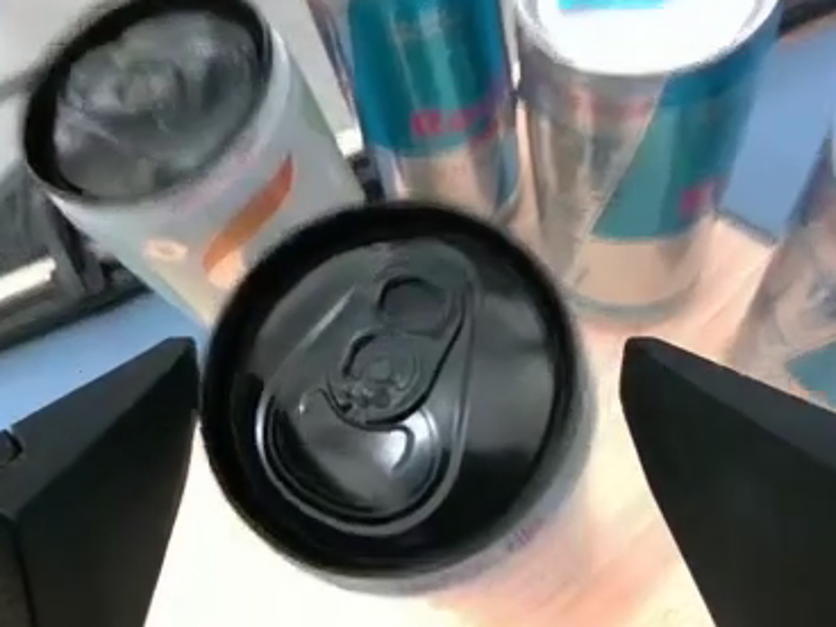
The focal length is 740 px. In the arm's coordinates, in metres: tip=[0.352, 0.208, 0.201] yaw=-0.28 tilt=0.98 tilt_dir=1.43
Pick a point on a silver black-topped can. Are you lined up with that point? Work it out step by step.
Silver black-topped can: pixel (391, 373)
Where the gripper would land if it went straight down: (410, 372)
Offset right in the picture ≈ -0.002 m
Offset up in the picture ≈ 0.000 m
Picture right, in the arm's axes = (cos(yaw), sin(yaw)) = (cos(-0.28), sin(-0.28)) = (0.961, -0.276)
Picture up, in the arm's axes = (-sin(yaw), cos(yaw)) = (0.276, 0.961)
Move = offset right × picture right + offset up × picture up = -0.002 × (0.961, -0.276) + 0.000 × (0.276, 0.961) = (-0.002, 0.001) m
New position = tip + move = (0.352, 0.208) + (-0.002, 0.001) = (0.350, 0.209) m
Distance to move = √((-0.002)² + 0.001²) = 0.002 m
Lined up (within 0.02 m)? 0.002 < 0.02, so yes
